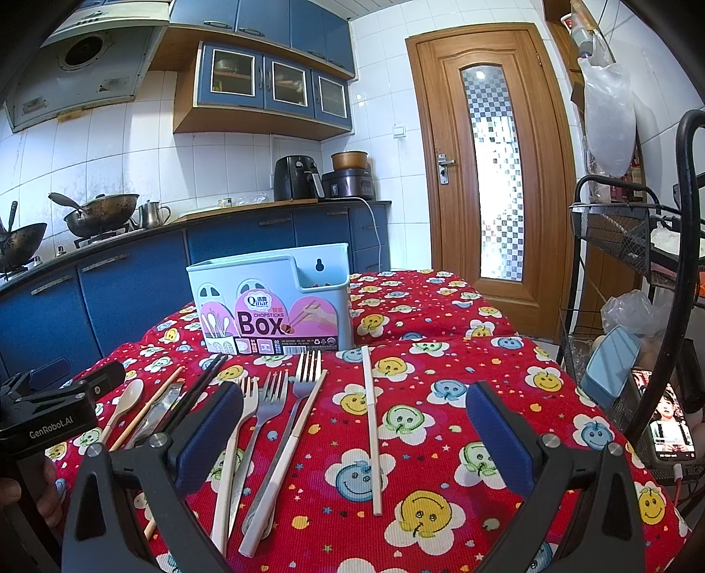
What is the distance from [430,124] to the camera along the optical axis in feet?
4.180

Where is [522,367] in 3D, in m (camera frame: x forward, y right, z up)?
(0.207, 0.154, -0.055)

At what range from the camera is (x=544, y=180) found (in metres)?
1.027

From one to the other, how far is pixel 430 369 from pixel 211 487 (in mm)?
197

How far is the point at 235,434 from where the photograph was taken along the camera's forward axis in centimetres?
16.3

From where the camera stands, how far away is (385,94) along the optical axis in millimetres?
1343

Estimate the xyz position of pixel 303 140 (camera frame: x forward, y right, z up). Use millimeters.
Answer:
(1614, -350, 1157)

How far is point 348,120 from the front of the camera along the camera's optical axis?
4.951 ft

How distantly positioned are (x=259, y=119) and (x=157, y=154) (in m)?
0.559

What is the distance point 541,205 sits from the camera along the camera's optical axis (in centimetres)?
108.7

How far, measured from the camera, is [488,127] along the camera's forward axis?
3.613 feet

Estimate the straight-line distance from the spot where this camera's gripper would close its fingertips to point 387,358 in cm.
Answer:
12.9

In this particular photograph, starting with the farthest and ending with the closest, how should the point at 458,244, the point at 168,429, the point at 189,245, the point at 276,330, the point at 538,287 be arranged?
1. the point at 458,244
2. the point at 538,287
3. the point at 189,245
4. the point at 276,330
5. the point at 168,429

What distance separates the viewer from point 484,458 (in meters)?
0.127

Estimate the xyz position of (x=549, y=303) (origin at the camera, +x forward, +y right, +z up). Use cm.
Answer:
(121.5, 109.0, 1.7)

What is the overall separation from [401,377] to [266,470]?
0.131 m

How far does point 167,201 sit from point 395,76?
1.533m

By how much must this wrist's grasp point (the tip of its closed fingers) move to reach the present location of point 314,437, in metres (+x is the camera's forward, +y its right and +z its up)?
(0.036, -0.027, -0.051)

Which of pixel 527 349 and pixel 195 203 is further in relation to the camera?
pixel 195 203

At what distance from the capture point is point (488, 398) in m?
0.088

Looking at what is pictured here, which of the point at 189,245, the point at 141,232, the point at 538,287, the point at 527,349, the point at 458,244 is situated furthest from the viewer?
the point at 458,244

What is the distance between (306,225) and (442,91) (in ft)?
3.808

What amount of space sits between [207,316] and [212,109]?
44.95 inches

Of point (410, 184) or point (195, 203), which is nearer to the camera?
point (195, 203)

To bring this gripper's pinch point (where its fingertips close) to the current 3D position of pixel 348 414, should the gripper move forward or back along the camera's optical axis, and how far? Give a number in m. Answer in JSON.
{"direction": "forward", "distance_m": 0.056}

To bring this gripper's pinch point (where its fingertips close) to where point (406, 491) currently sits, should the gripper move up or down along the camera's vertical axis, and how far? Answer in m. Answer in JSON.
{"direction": "down", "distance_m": 0.061}

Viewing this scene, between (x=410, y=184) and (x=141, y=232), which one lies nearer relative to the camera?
(x=141, y=232)
